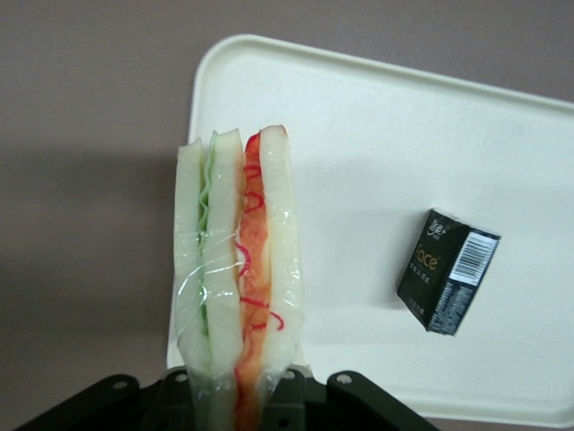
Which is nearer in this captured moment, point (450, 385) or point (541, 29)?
point (541, 29)

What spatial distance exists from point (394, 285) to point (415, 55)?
0.171 meters

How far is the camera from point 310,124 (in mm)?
244

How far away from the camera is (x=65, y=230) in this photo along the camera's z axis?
0.248 meters

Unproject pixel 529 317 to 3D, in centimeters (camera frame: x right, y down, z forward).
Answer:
(20.4, 8.3, 29.4)

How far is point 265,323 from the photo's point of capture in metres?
0.111

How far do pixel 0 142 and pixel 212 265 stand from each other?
0.708 ft

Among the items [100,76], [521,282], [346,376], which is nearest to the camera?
[346,376]

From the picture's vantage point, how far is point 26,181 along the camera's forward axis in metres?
0.238

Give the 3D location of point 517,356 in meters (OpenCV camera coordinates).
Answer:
(0.199, 0.118, 0.302)

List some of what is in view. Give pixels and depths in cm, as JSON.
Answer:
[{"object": "sandwich", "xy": [239, 269], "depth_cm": 11.4}, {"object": "tray", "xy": [377, 135], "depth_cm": 24.9}]

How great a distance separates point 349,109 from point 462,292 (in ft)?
0.476

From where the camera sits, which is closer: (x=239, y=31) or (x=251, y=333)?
(x=251, y=333)

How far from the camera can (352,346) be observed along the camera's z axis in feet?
0.940

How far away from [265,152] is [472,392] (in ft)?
1.001

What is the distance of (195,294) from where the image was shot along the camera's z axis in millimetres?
113

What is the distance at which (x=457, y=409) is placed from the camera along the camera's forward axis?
0.308 metres

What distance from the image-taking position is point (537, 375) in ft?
1.010
